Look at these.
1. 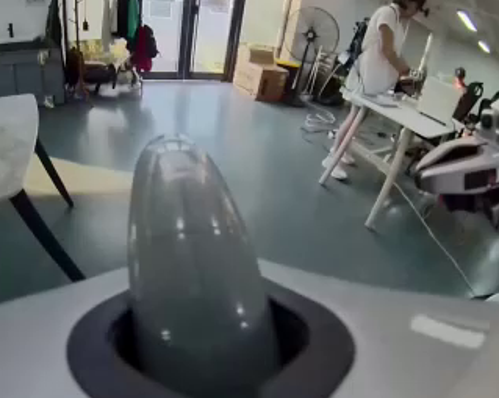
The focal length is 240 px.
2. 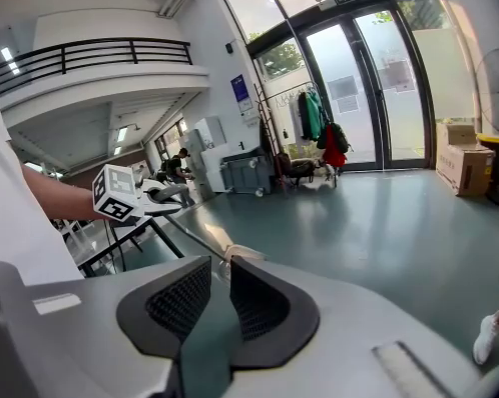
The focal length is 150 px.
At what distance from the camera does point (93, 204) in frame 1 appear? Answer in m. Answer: 1.08
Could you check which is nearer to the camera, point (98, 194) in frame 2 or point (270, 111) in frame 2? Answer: point (98, 194) in frame 2
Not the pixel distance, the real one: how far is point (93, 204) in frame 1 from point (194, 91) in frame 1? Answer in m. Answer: 2.09
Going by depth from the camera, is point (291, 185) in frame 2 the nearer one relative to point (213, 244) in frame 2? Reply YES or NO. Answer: NO
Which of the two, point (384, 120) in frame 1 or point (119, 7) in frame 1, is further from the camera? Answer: point (384, 120) in frame 1
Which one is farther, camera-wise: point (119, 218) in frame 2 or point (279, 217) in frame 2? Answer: point (279, 217) in frame 2
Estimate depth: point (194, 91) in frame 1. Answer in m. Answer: 2.63
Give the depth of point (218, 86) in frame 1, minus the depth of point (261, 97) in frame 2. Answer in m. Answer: 0.81
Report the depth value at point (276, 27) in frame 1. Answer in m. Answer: 2.98
